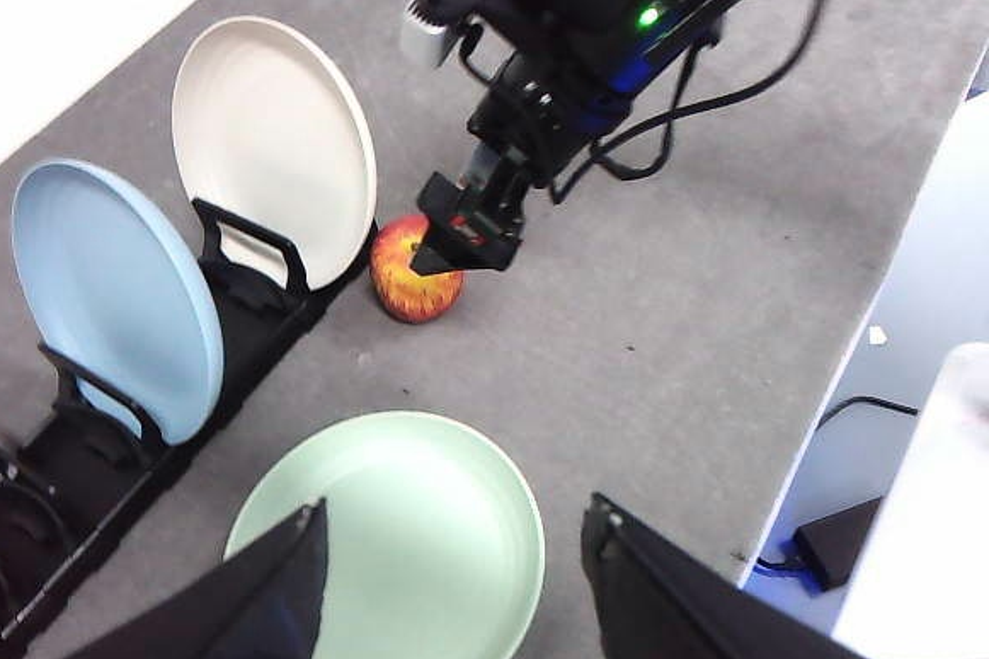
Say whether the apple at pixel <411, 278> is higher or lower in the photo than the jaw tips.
higher
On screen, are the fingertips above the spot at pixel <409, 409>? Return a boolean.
false
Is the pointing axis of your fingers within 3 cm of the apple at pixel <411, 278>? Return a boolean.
false
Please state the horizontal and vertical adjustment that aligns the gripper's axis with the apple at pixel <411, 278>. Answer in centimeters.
left 3 cm and down 6 cm
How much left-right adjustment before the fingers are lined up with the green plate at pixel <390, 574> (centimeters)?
left 4 cm
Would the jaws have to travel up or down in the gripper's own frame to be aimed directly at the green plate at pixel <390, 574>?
down
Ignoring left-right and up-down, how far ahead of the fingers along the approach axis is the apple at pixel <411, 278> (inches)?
17 in
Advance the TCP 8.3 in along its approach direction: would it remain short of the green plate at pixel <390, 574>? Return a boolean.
true
